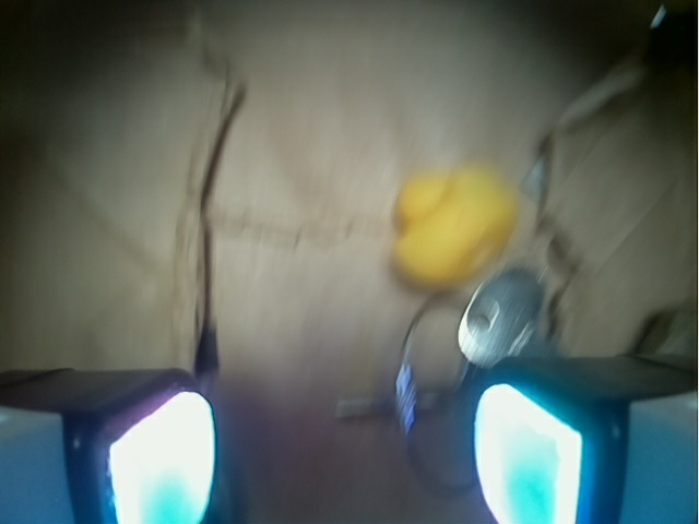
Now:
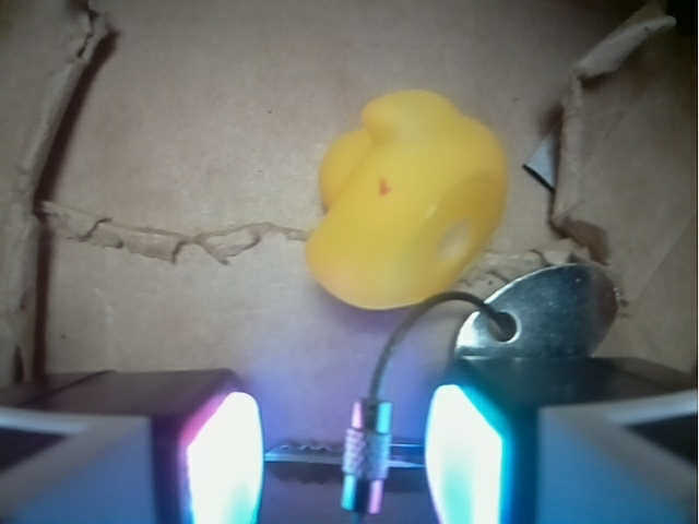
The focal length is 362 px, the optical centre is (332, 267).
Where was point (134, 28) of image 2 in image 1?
[255, 81]
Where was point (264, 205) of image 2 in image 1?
[350, 209]
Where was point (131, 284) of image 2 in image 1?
[267, 261]
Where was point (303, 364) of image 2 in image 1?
[376, 312]
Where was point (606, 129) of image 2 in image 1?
[582, 154]
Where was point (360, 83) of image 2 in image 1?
[412, 123]
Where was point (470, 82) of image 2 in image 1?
[487, 121]
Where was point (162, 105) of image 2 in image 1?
[279, 140]
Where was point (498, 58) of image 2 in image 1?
[508, 102]
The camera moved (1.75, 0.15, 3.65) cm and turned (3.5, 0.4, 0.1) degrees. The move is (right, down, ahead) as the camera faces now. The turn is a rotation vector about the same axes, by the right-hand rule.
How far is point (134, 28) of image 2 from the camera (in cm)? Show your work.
In image 1: (255, 81)
Lens distortion: too large to triangulate
Depth ~ 7.0 cm
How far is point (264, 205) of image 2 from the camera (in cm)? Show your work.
In image 1: (350, 209)
Lens distortion: small
With the camera's turn undone = (350, 209) rotated by (-3.5, -0.4, -0.1) degrees = (347, 231)
Shift in x = 347 - 264 = 83 px
Pixels from centre = 347 - 332 = 15 px
Depth = (focal length * move right - pixels from centre * move ahead) / shift = (362 * 1.75 - 15 * 3.65) / 83 = (633.5 - 54.75) / 83 = 578.75 / 83 = 7.0 cm
